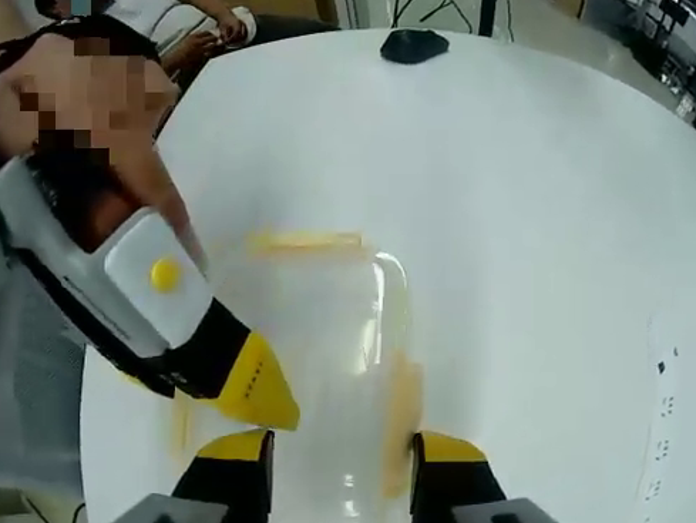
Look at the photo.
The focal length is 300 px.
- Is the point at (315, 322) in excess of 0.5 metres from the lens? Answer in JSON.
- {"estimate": false}
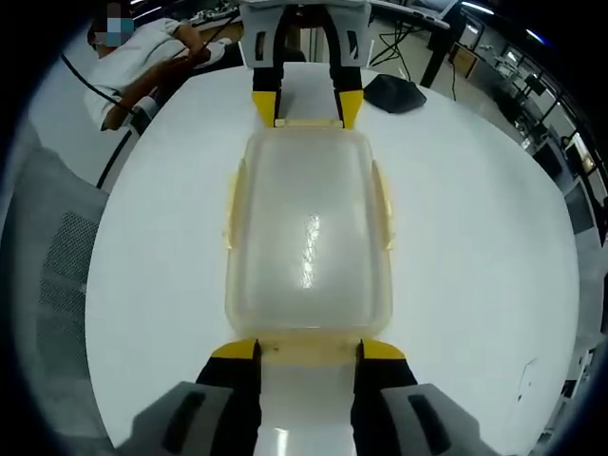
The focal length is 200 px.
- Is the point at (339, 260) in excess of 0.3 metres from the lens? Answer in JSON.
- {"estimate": false}
